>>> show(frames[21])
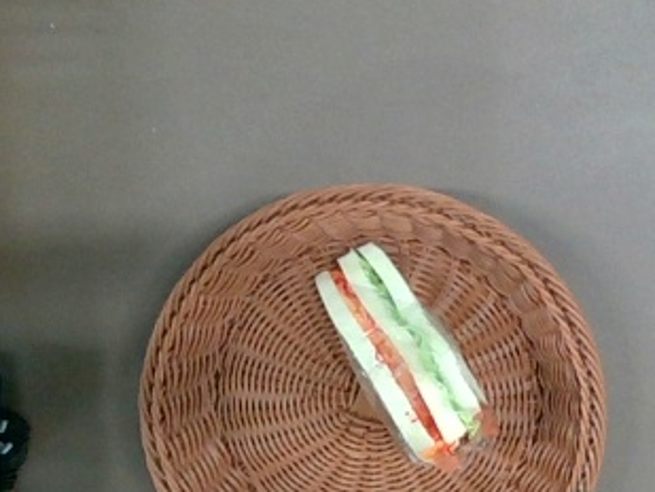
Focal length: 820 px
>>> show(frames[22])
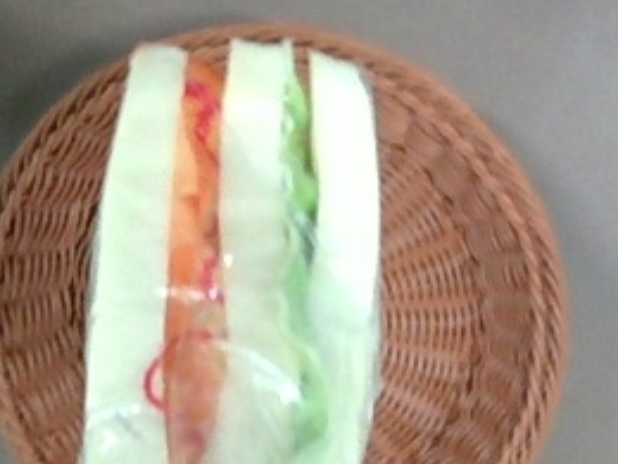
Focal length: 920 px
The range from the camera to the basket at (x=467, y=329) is 47.9cm.
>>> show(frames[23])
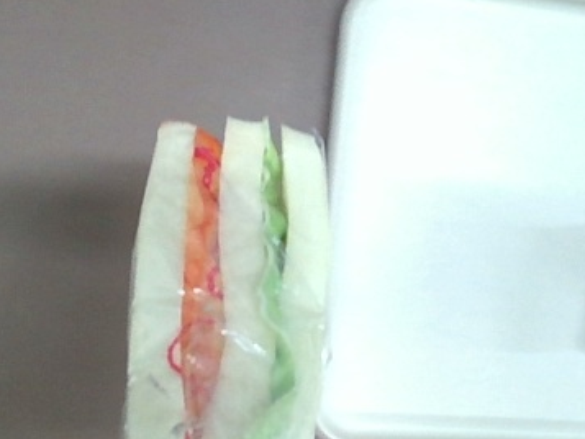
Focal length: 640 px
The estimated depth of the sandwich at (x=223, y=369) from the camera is 12.2cm.
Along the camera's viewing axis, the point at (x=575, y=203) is 36.4cm out.
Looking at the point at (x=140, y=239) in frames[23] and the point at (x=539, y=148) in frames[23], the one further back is the point at (x=539, y=148) in frames[23].
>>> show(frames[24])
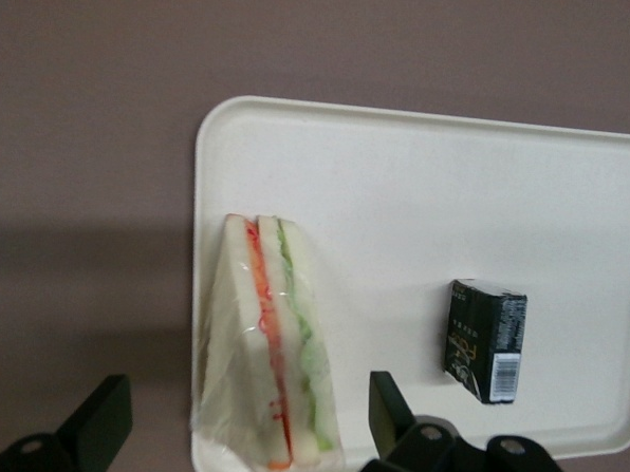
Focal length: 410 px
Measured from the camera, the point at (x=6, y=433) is 25.3cm away.
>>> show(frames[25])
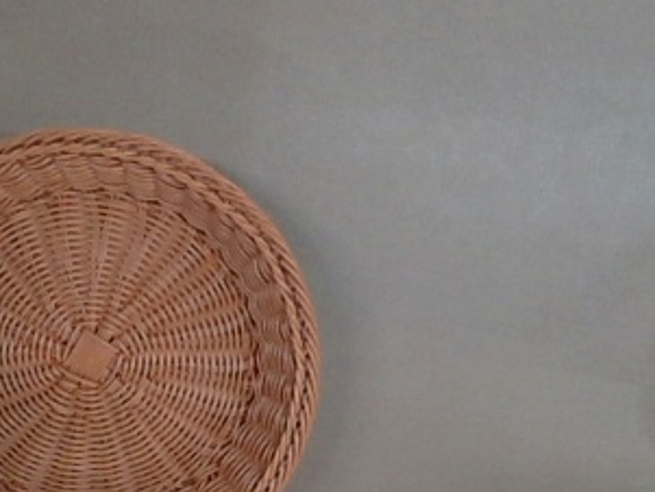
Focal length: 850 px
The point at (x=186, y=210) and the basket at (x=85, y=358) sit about 12.0cm from each other.
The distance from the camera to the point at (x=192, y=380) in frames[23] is 12.1cm.
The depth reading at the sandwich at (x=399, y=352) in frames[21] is 47.3cm.
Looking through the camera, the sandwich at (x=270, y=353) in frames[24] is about 20.7cm away.
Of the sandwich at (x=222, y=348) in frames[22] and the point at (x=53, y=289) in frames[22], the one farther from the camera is the point at (x=53, y=289) in frames[22].
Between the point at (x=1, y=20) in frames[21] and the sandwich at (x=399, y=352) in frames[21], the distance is 34.9cm.
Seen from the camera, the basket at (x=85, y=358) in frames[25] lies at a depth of 54.6cm.
